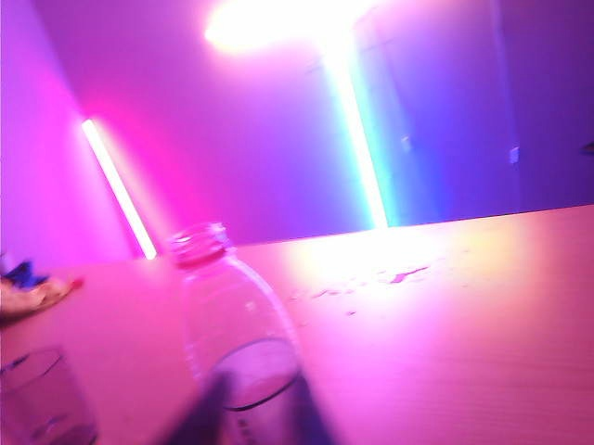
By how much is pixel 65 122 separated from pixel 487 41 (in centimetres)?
216.6

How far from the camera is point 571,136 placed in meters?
1.59

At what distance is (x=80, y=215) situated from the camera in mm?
2400

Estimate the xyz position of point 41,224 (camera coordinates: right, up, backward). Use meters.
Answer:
(-1.344, -0.018, -2.185)

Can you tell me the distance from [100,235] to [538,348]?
2552 mm

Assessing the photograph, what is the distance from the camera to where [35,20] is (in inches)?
88.96

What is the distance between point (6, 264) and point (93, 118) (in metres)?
1.50

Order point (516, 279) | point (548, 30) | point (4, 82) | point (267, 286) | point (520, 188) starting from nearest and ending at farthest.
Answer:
point (516, 279), point (267, 286), point (548, 30), point (520, 188), point (4, 82)

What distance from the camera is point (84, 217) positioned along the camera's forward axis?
2.42 metres

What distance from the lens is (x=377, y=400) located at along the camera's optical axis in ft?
1.27

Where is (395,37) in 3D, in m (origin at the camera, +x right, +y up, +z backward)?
(0.380, 0.748, -1.724)

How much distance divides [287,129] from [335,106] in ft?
0.89

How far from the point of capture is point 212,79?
2095 millimetres

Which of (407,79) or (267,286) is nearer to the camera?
(267,286)

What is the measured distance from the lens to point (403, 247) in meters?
0.68

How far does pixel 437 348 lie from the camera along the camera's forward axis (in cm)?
43.1

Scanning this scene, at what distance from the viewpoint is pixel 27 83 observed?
7.157ft

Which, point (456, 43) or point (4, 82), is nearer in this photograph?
point (456, 43)

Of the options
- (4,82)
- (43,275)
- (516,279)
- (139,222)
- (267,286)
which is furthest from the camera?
(139,222)

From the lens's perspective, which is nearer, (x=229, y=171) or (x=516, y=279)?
(x=516, y=279)

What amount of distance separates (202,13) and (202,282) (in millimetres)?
2046

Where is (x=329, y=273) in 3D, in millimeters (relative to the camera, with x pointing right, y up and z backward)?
(43, -83, -674)

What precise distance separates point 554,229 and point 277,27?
1.62 m
